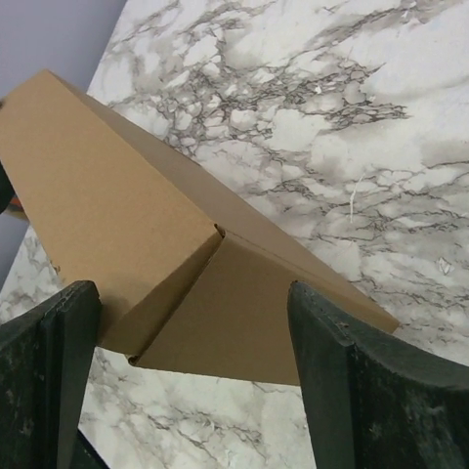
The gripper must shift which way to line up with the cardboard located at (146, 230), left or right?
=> left
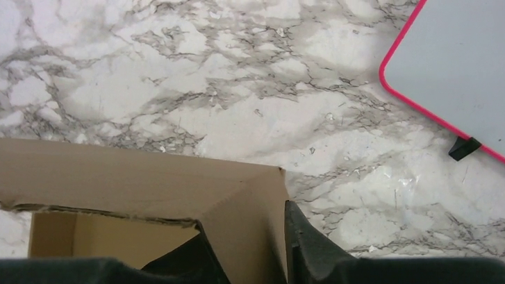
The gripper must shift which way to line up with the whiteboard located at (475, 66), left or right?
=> right
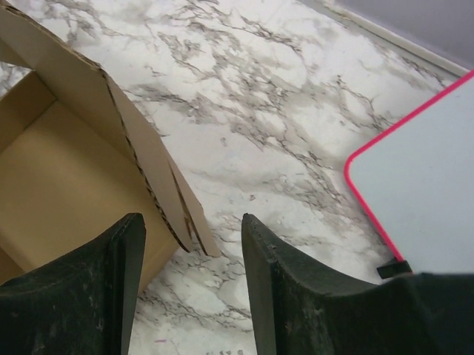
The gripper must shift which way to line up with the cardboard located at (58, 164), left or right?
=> left
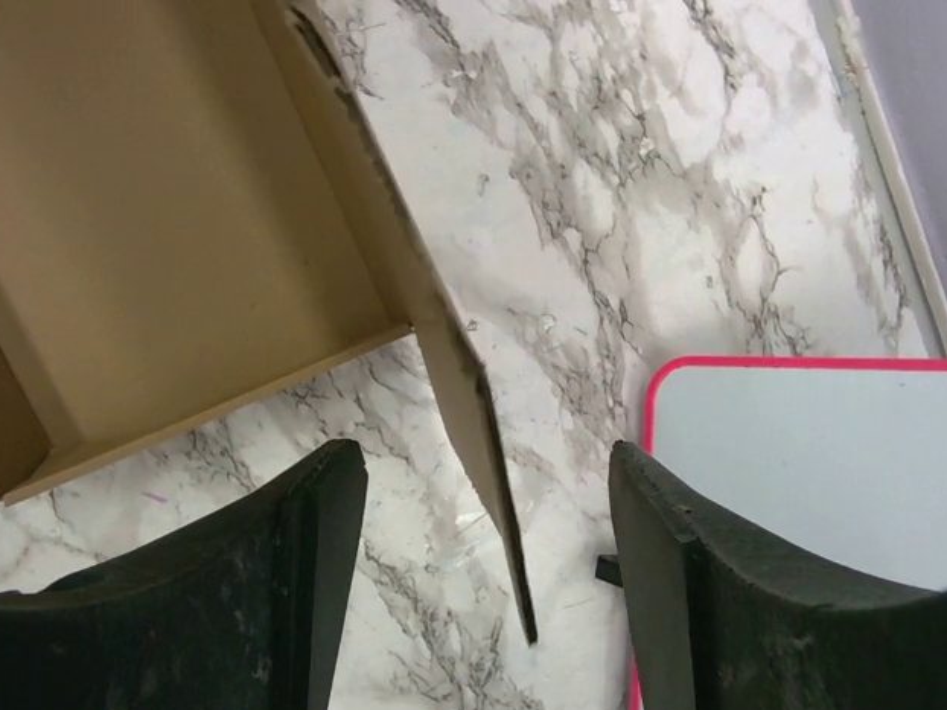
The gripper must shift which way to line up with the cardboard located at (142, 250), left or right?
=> left
